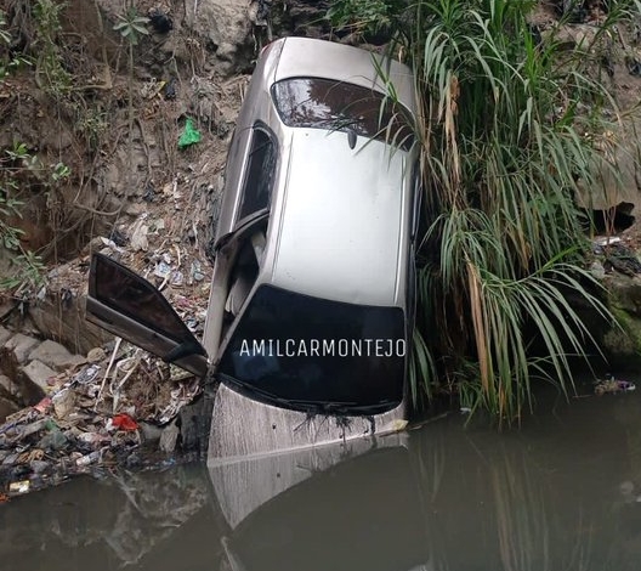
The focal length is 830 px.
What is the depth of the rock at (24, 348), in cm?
649.4
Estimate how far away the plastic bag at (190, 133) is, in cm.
731.6
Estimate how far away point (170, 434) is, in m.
4.82
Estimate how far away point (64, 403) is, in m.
5.38
